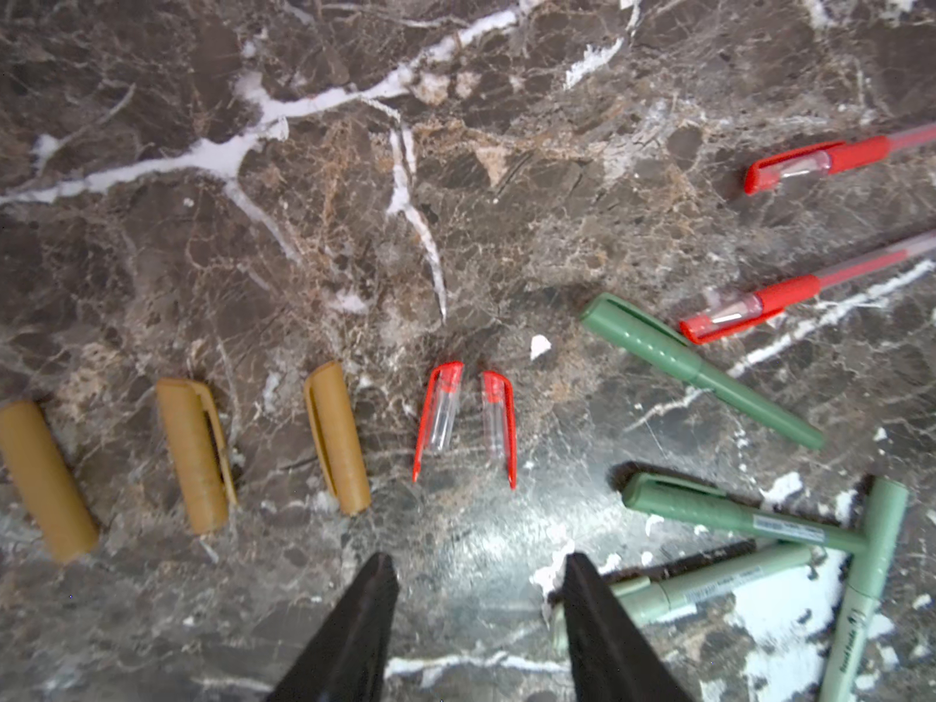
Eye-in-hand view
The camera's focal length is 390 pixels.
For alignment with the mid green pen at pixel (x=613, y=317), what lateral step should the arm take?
right by 60 millimetres
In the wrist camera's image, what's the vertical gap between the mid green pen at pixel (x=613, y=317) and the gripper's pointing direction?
up by 25 millimetres
